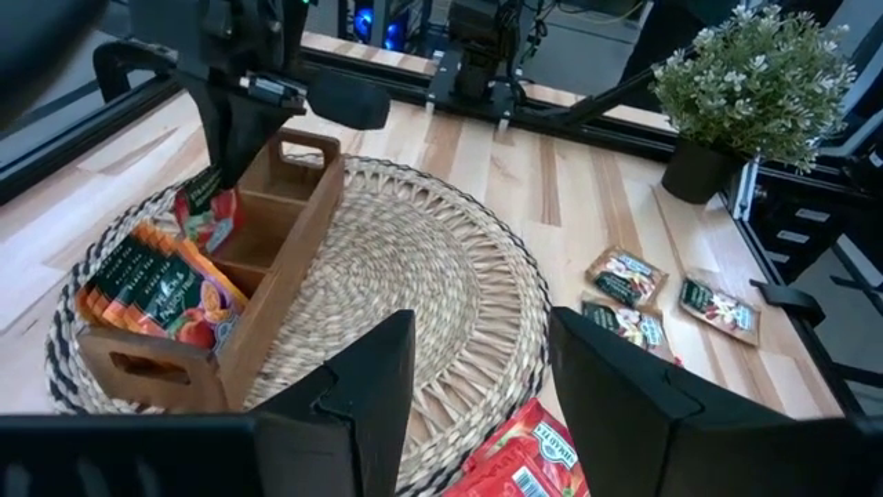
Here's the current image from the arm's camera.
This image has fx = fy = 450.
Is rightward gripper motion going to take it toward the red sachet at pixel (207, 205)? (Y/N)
N
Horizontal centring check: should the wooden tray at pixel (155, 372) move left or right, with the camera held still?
right
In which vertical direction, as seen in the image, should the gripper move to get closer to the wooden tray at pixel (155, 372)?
down
